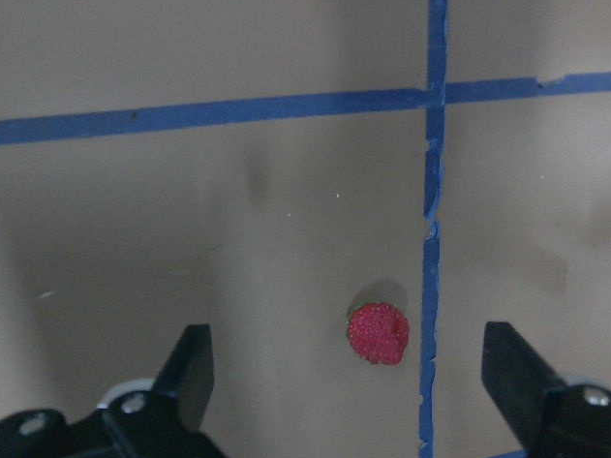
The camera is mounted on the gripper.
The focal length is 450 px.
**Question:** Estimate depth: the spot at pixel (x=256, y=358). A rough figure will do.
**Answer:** Approximately 24 centimetres

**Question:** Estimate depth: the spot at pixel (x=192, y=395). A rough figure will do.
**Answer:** Approximately 12 centimetres

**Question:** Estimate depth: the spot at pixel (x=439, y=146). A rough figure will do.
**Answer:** Approximately 22 centimetres

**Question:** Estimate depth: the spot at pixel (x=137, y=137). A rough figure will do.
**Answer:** Approximately 20 centimetres

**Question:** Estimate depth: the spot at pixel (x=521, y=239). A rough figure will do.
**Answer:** Approximately 25 centimetres

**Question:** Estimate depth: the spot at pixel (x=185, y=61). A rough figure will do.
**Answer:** Approximately 19 centimetres

